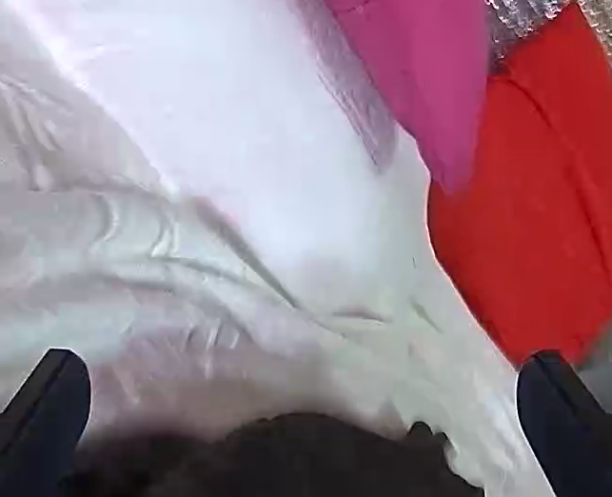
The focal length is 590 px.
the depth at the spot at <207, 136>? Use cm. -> 33.7
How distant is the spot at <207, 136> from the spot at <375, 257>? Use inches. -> 6.5
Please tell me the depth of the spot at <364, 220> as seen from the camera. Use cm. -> 41.2
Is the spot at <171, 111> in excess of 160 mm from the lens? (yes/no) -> Yes
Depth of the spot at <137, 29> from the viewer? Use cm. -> 31.0
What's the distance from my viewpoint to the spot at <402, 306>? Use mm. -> 463
